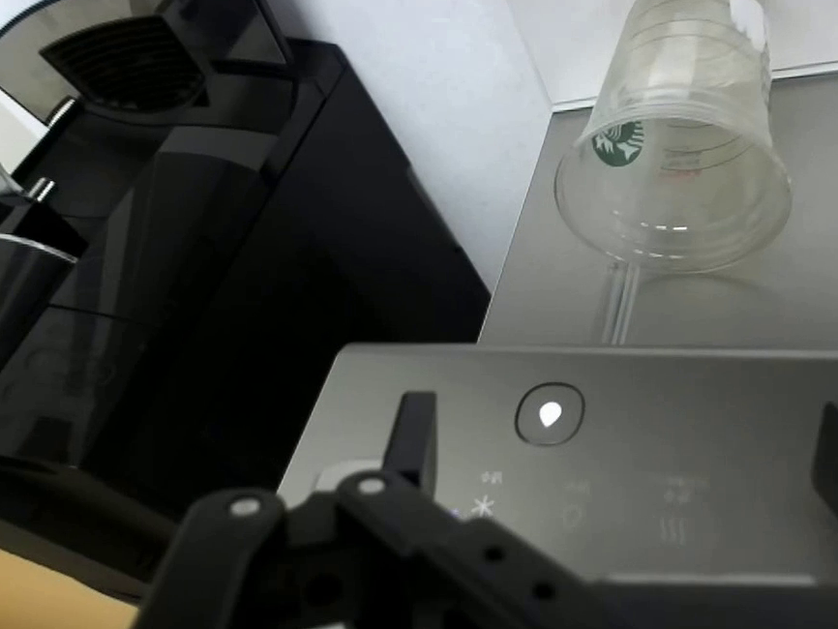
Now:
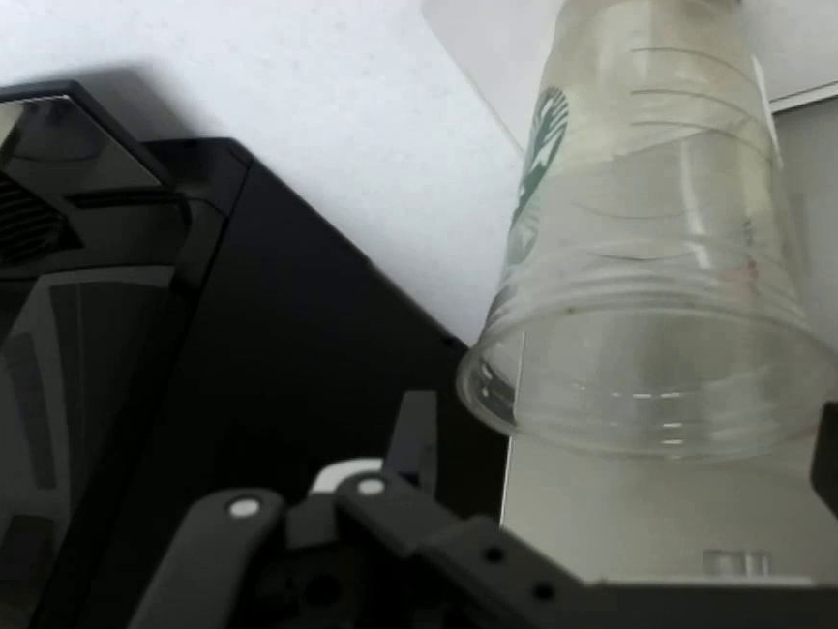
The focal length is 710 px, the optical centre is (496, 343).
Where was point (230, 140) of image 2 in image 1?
[336, 46]
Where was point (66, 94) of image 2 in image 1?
out of view
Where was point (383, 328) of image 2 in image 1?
[411, 219]
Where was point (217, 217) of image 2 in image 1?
[318, 96]
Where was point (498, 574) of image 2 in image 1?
on the gripper
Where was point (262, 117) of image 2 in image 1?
[363, 33]
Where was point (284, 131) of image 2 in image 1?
[375, 46]
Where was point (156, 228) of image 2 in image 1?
[272, 96]
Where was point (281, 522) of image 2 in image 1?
on the gripper
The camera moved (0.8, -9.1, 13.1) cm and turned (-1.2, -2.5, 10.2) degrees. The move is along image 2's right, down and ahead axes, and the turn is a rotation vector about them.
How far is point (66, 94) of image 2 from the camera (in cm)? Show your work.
Same point in image 1: out of view, so can't triangulate
Depth by eye: about 28.7 cm
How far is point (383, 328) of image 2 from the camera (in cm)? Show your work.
Same point in image 1: (411, 219)
Lens distortion: small
Without the rotation = (411, 219) rotated by (1.2, 2.5, -10.2) degrees = (420, 219)
Parallax in y = 219 - 328 = -109 px
Pixels from centre = 219 - 343 = -124 px
Depth = (focal length * move down - pixels from centre * move ahead) / parallax = (710 * (-9.1) - (-124) * 13.1) / (-109) = (-6461 - (-1624.4)) / (-109) = -4836.6 / (-109) = 44.4 cm
